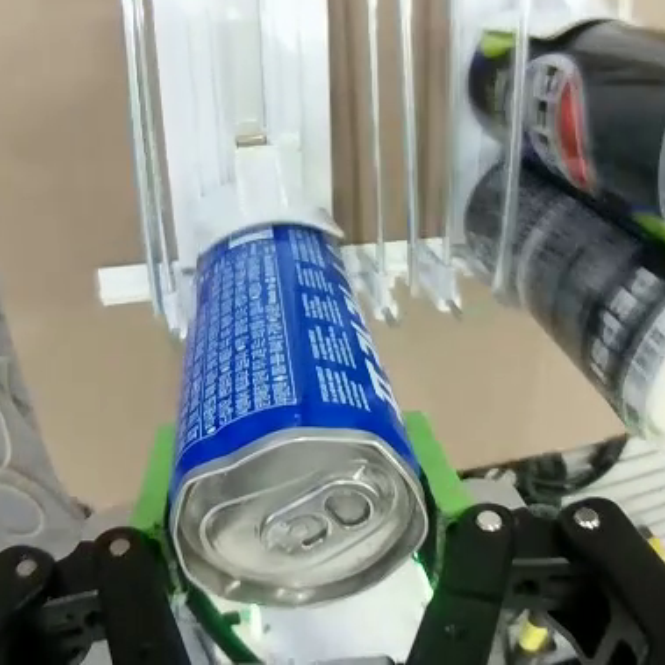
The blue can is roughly 46mm across.
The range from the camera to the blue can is 112mm.
